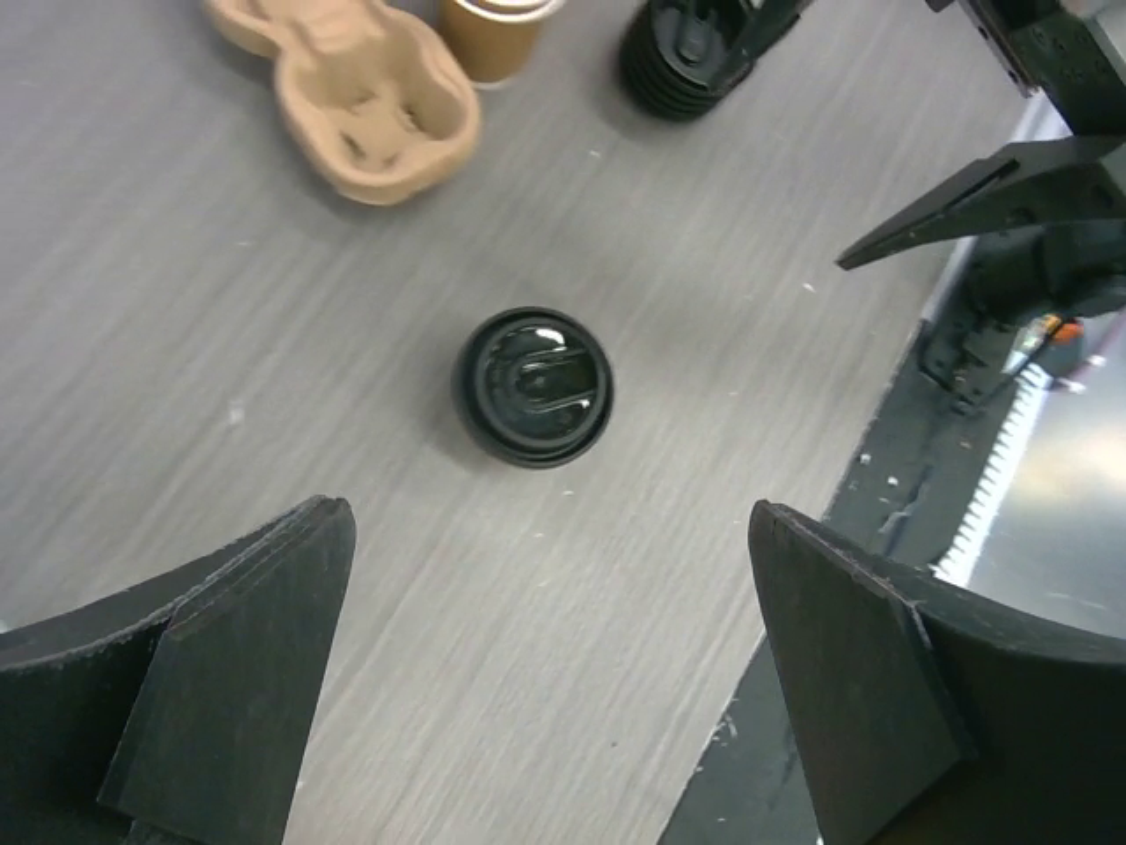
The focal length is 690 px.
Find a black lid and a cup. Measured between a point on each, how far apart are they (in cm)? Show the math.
Black lid: pixel (533, 382), depth ≈ 36.6 cm
Cup: pixel (489, 36), depth ≈ 42.6 cm
Difference across the image ≈ 22.1 cm
Depth difference = 42.6 - 36.6 = 6.0 cm
Total distance = √(difference across the image² + depth difference²) = √(22.1² + 6.0²) = 22.9 cm
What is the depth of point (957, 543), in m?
0.535
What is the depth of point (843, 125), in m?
0.571
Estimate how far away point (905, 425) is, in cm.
54.0
